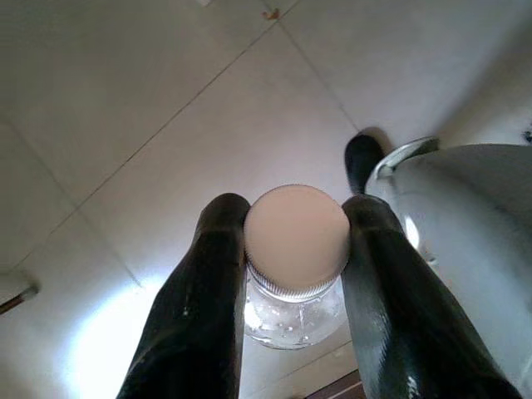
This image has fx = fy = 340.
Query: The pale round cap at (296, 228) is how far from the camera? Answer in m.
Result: approximately 0.083 m
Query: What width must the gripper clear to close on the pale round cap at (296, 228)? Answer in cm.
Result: approximately 2.5 cm
